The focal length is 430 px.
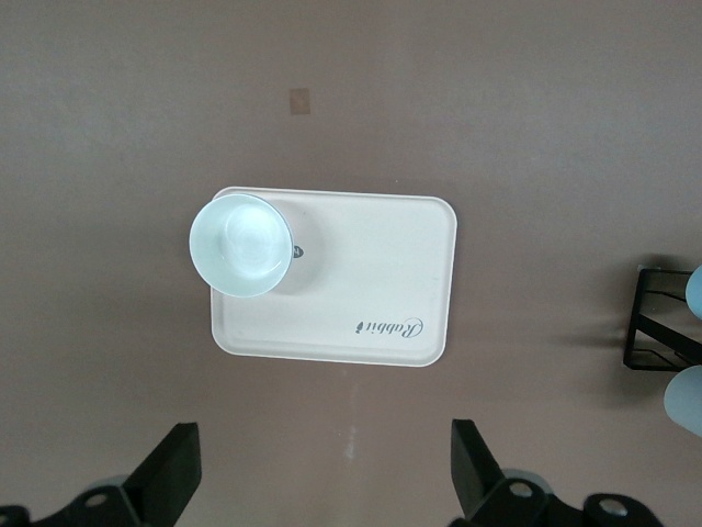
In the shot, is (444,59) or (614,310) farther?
(614,310)

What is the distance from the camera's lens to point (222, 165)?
52.5 cm

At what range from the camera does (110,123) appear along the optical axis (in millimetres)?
521

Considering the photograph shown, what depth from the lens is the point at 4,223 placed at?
0.555 m

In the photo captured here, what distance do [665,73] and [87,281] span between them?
0.756 m

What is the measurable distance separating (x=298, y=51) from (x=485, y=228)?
0.307 m

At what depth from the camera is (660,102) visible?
1.593 feet

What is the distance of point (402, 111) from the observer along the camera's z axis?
0.502 meters

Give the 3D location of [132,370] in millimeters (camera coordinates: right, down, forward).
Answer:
(-310, 143, 589)

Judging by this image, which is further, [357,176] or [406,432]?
[406,432]

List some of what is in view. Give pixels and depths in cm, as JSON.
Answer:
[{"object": "tray", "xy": [373, 275], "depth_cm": 54.4}, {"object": "bowl", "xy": [241, 245], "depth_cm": 52.9}]

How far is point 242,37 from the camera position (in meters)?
0.494

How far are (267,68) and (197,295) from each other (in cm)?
29.8

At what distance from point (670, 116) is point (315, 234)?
1.441 ft

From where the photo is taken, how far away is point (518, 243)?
52.7 centimetres

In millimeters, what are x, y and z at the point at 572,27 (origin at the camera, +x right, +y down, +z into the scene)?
(245, -270, 474)

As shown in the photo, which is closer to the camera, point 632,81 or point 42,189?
point 632,81

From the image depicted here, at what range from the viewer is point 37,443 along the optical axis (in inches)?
24.45
